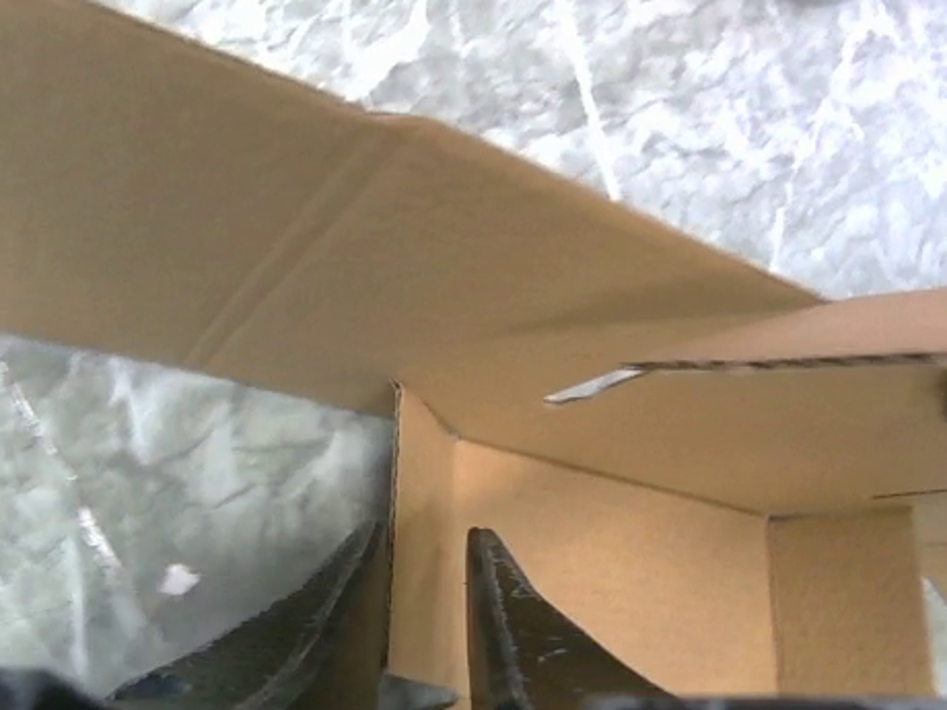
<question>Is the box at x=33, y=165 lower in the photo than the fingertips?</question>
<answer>no</answer>
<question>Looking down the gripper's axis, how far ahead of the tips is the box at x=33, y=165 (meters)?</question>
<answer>0.006 m</answer>
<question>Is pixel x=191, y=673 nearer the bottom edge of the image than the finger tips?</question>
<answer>yes</answer>
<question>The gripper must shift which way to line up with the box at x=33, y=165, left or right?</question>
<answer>left</answer>
